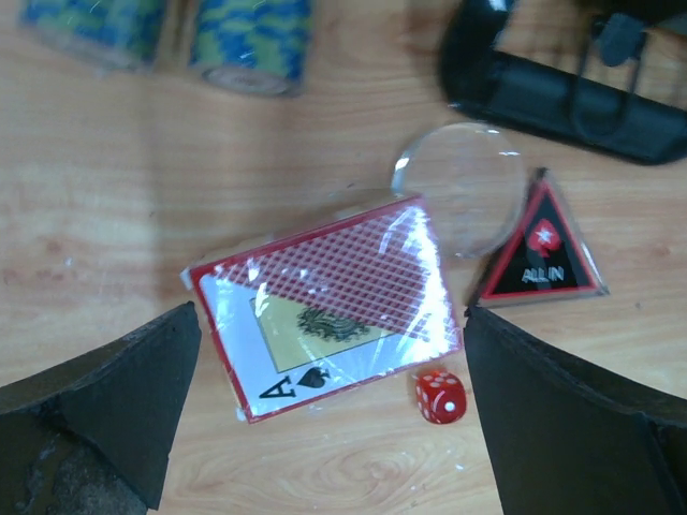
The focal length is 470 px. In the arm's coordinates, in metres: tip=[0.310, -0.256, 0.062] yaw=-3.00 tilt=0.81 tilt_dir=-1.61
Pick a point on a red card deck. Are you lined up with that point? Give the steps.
Red card deck: pixel (345, 281)
Going straight down, the gripper lands at: (319, 302)
Offset right in the picture ≈ 0.009 m
Offset up in the picture ≈ 0.008 m
Picture right, in the arm's axes = (cos(yaw), sin(yaw)) = (cos(-3.00), sin(-3.00)) = (-0.990, -0.141)
Picture up, in the arm's axes = (-sin(yaw), cos(yaw)) = (0.141, -0.990)
Move = offset right × picture right + offset up × picture up = 0.009 × (-0.990, -0.141) + 0.008 × (0.141, -0.990) = (-0.008, -0.009) m
New position = tip + move = (0.310, -0.256) + (-0.008, -0.009) = (0.302, -0.265) m
Distance to move = √((-0.008)² + (-0.009)²) = 0.012 m
Lined up (within 0.02 m)? 0.012 < 0.02, so yes
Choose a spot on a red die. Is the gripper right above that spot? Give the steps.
Red die: pixel (439, 395)
Going straight down, the gripper lands at: (319, 302)
Offset right in the picture ≈ 0.053 m
Offset up in the picture ≈ -0.043 m
Picture right, in the arm's axes = (cos(yaw), sin(yaw)) = (cos(-3.00), sin(-3.00)) = (-0.990, -0.141)
Picture up, in the arm's axes = (-sin(yaw), cos(yaw)) = (0.141, -0.990)
Move = offset right × picture right + offset up × picture up = 0.053 × (-0.990, -0.141) + (-0.043) × (0.141, -0.990) = (-0.059, 0.035) m
New position = tip + move = (0.310, -0.256) + (-0.059, 0.035) = (0.251, -0.221) m
Distance to move = √((-0.059)² + 0.035²) = 0.069 m
Lined up (within 0.02 m)? 0.069 ≥ 0.02, so no
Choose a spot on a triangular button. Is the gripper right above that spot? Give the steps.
Triangular button: pixel (540, 252)
Going straight down, the gripper lands at: (319, 302)
Offset right in the picture ≈ 0.102 m
Offset up in the picture ≈ 0.017 m
Picture right, in the arm's axes = (cos(yaw), sin(yaw)) = (cos(-3.00), sin(-3.00)) = (-0.990, -0.141)
Picture up, in the arm's axes = (-sin(yaw), cos(yaw)) = (0.141, -0.990)
Move = offset right × picture right + offset up × picture up = 0.102 × (-0.990, -0.141) + 0.017 × (0.141, -0.990) = (-0.099, -0.031) m
New position = tip + move = (0.310, -0.256) + (-0.099, -0.031) = (0.211, -0.287) m
Distance to move = √((-0.099)² + (-0.031)²) = 0.104 m
Lined up (within 0.02 m)? 0.104 ≥ 0.02, so no
